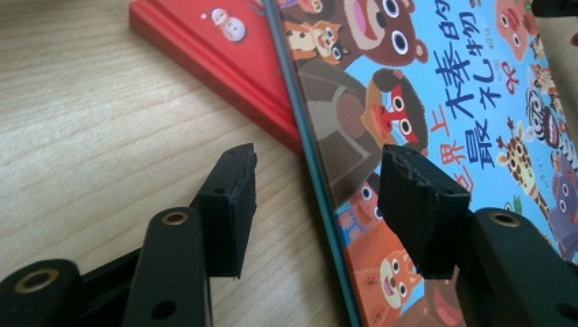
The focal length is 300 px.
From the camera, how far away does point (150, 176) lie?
0.095 m

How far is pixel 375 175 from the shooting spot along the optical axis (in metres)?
0.111

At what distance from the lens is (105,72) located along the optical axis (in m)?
0.093

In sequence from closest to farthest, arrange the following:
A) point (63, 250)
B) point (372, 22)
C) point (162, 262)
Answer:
point (162, 262)
point (63, 250)
point (372, 22)

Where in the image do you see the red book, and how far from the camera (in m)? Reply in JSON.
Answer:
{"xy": [218, 47], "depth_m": 0.103}

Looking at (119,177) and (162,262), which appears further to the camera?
(119,177)

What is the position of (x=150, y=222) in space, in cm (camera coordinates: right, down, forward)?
(-3.1, 1.3, 6.5)

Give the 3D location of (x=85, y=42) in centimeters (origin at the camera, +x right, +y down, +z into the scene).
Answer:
(-6.4, -3.8, 9.2)

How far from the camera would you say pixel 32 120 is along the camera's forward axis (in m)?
0.082

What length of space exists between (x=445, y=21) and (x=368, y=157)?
11.0 cm

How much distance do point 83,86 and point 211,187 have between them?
0.184 feet

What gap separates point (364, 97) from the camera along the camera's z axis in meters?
0.122

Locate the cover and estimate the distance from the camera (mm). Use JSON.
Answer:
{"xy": [442, 87], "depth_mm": 154}

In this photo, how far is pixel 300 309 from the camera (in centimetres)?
11.5

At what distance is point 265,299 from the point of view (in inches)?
4.25

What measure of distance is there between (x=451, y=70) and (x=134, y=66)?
0.156m

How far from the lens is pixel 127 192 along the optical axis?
9.1 cm

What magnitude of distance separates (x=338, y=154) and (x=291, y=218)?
0.032 meters

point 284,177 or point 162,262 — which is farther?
point 284,177
